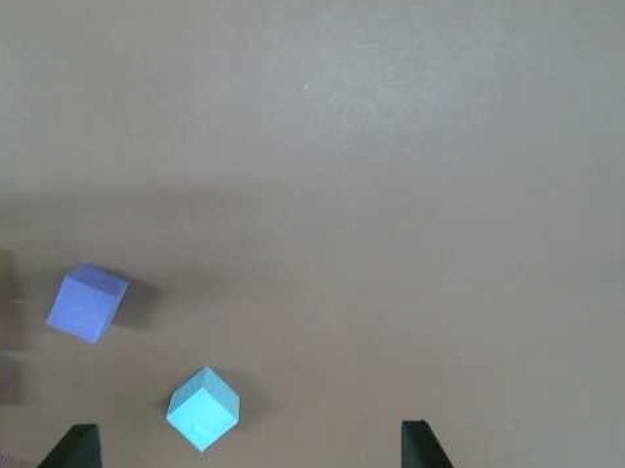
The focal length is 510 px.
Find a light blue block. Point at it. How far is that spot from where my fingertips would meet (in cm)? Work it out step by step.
Where the fingertips would meet: pixel (252, 427), depth ≈ 16.4 cm
Light blue block: pixel (205, 408), depth ≈ 58.7 cm
Ahead = object depth - fingertip depth = 58.7 - 16.4 = 42.3 cm
Right of the fingertips ≈ -8.3 cm
Down from the fingertips ≈ 13.1 cm
Straight-line distance = √(ahead² + right² + down²) = √(42.3² + (-8.3)² + 13.1²) = 45.1 cm
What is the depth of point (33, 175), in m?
0.578
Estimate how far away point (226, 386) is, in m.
0.636
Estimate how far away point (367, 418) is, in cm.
66.2
